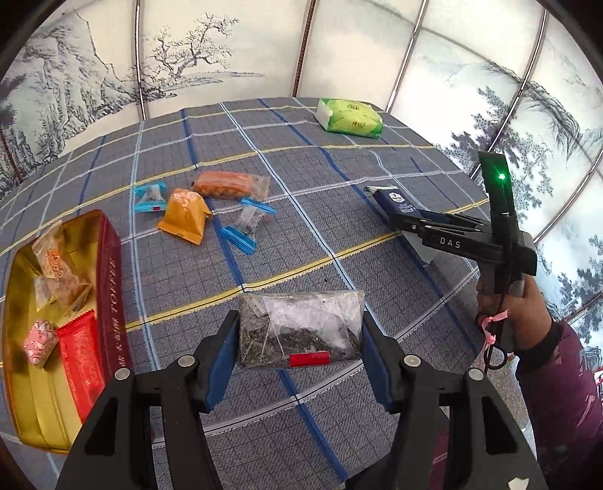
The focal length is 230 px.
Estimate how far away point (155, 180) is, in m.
0.279
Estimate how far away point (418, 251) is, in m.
0.250
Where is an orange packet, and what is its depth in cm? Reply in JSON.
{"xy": [185, 219], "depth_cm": 22.1}
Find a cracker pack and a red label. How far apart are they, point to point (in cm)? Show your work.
Cracker pack: pixel (394, 198), depth: about 28.0 cm
Red label: pixel (309, 359), depth: about 9.4 cm
Gap across the image: about 16.9 cm
Depth gap = 28.0 - 9.4 = 18.6 cm
Distance = sqrt(gap across the image^2 + depth gap^2) = sqrt(16.9^2 + 18.6^2) = 25.1 cm
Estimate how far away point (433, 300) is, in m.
0.241
